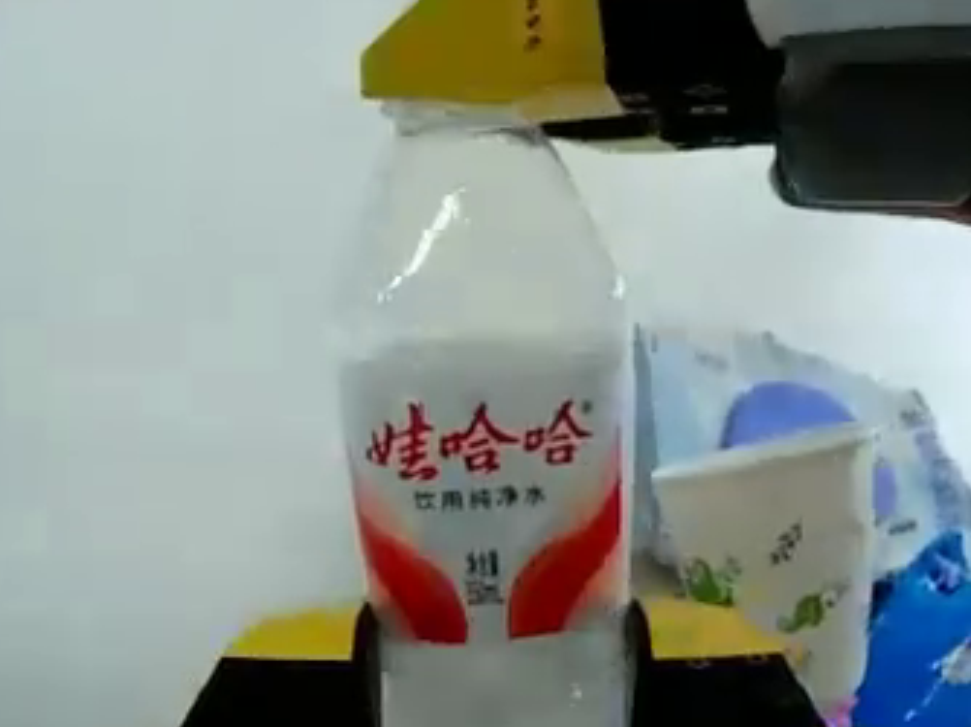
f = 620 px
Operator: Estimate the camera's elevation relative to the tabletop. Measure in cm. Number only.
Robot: 18.6
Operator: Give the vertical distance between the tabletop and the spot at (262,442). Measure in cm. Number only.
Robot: 0.0
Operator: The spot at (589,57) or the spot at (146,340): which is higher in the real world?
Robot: spot at (589,57)
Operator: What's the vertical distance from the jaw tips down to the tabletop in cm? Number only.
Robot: 6.2
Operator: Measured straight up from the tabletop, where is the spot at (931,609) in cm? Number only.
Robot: 3.8
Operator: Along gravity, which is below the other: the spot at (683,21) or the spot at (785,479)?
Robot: spot at (785,479)
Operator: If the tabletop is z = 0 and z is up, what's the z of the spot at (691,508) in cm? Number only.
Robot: 5.7
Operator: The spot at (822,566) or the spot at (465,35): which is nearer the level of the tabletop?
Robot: spot at (822,566)
